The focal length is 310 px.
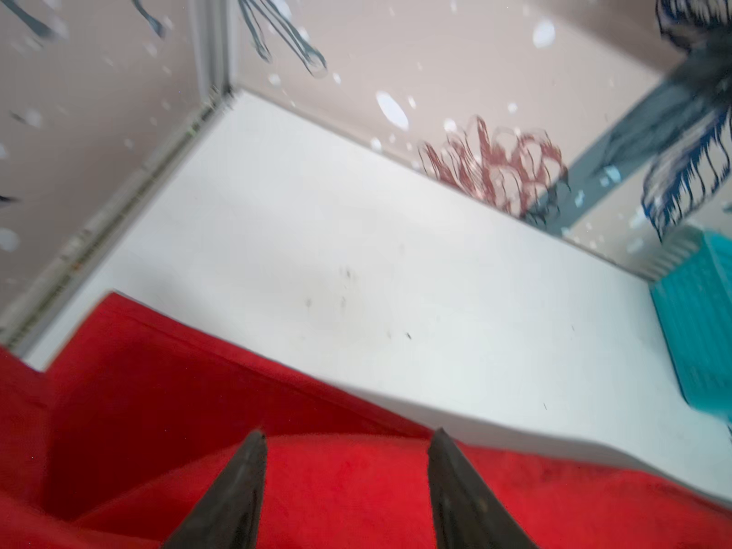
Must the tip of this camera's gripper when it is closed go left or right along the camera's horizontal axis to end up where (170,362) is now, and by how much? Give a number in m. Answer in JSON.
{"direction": "left", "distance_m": 0.170}

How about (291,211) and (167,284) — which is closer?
(167,284)

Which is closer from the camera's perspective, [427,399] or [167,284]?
[167,284]

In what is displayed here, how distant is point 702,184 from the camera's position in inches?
18.76

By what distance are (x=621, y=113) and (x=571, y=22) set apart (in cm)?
13.8

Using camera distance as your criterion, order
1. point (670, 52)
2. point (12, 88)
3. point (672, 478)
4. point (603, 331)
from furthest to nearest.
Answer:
point (603, 331)
point (672, 478)
point (670, 52)
point (12, 88)

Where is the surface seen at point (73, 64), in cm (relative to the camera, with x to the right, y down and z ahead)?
(-26.7, -17.9, 25.8)

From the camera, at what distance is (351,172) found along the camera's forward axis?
17.78 inches

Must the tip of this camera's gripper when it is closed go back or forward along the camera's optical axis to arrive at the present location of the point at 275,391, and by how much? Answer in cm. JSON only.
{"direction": "forward", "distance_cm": 19.5}

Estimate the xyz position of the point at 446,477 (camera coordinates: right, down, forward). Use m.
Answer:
(0.020, 0.049, 0.082)

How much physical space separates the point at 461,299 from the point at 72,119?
46.5cm

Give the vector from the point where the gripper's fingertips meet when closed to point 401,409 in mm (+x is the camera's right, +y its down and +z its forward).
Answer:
(42, 82, 231)

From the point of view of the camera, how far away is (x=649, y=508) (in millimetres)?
341

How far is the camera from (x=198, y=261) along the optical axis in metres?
0.32

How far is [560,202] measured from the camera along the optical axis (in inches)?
21.22

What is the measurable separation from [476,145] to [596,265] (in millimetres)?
283

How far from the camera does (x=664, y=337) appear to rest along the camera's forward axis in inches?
20.50

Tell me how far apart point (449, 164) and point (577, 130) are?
0.17 m

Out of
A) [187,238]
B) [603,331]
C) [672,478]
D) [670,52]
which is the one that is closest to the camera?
[187,238]

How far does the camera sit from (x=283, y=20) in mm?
404

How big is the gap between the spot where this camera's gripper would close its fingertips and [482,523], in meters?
0.04

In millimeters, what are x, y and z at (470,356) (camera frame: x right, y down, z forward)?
(123, 92, 383)

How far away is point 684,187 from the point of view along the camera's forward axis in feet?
1.59

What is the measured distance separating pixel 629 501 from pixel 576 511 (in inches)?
2.75

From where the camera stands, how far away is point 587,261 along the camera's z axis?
21.42 inches

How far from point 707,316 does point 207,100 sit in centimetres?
79.1

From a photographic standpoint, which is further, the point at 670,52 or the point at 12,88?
the point at 670,52
